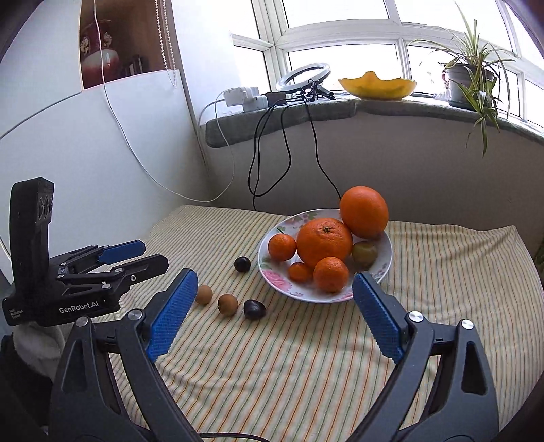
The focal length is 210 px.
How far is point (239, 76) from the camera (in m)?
0.71
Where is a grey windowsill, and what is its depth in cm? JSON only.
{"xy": [340, 112], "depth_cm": 38.7}
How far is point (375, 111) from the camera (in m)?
0.35
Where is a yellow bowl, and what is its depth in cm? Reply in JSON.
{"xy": [377, 88], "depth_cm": 32.8}
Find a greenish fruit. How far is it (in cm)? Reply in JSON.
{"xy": [364, 253], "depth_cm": 23.3}
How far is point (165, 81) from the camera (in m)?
0.44
